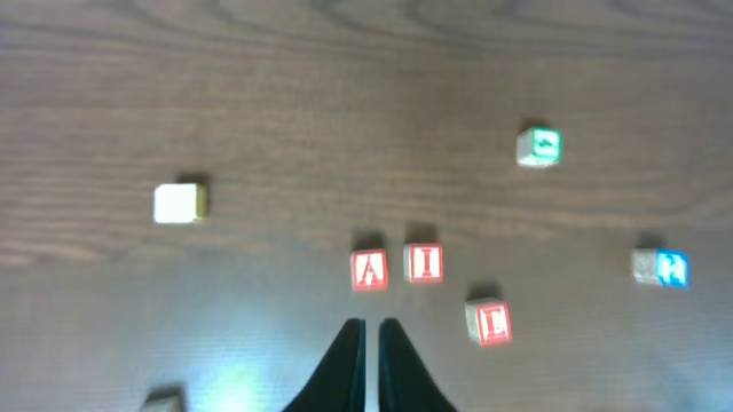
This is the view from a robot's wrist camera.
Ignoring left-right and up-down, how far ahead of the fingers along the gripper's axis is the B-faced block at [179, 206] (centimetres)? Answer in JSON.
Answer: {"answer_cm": 21.6}
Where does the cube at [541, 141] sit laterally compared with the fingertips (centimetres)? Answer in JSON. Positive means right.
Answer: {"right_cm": 16.5}
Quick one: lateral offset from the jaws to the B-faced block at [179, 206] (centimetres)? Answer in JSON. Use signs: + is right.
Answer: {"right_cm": -16.5}
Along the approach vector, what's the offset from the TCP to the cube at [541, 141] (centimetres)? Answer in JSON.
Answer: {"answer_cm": 27.9}
